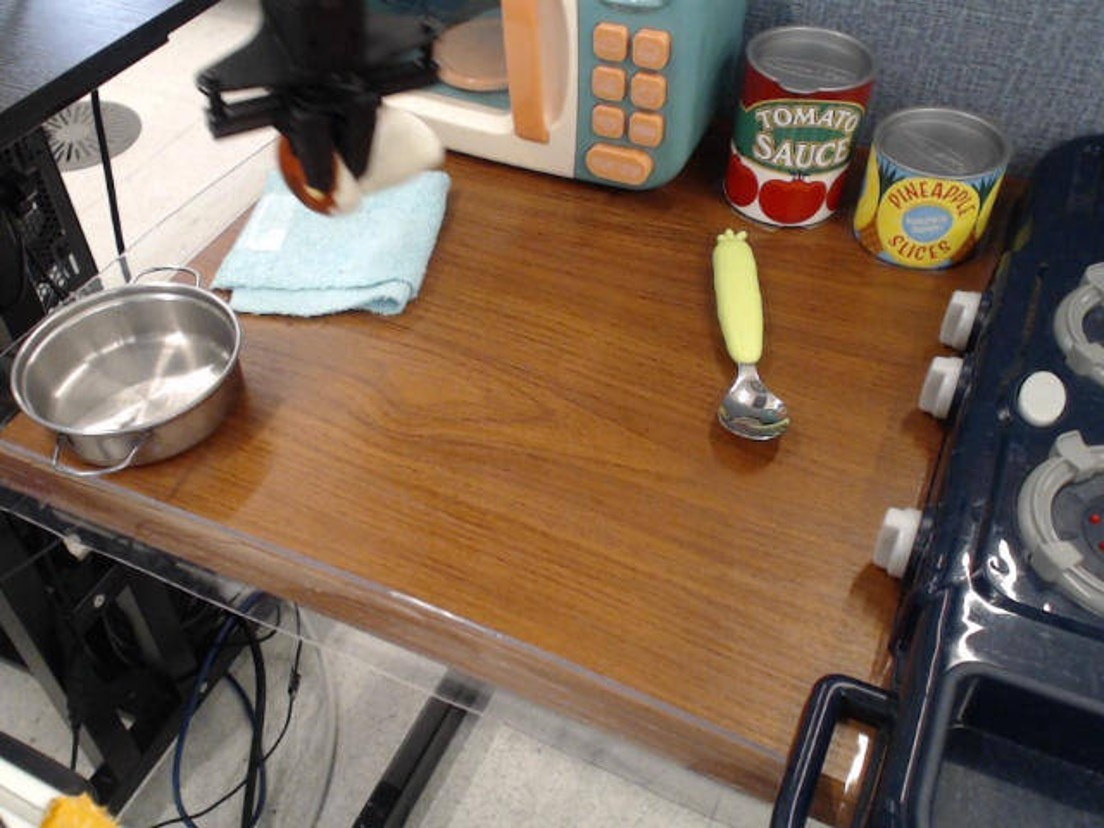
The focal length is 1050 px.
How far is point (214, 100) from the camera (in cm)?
41.4
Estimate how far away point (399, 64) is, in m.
0.451
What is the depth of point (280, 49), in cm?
42.0
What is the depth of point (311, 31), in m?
0.396
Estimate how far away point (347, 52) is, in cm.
41.3
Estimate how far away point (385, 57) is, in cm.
42.7
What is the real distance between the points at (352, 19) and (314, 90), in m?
0.046
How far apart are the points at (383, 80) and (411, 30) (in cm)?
2.4
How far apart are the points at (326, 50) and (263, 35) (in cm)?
3.5
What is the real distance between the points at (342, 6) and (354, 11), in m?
0.006
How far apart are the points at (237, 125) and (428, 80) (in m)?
0.085
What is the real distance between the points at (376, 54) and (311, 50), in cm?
3.2
